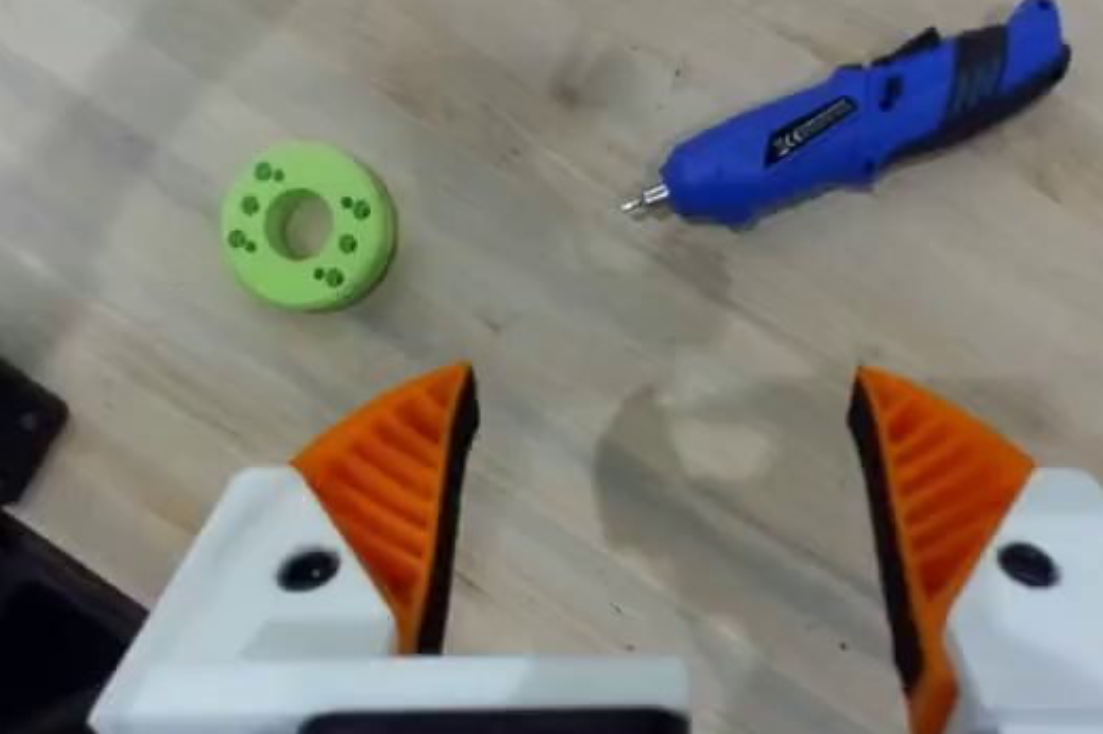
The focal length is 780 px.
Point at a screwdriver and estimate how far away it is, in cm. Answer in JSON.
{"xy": [854, 117], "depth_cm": 36.7}
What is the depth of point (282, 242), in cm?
42.4
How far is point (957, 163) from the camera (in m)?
0.405
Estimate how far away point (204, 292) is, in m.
0.435
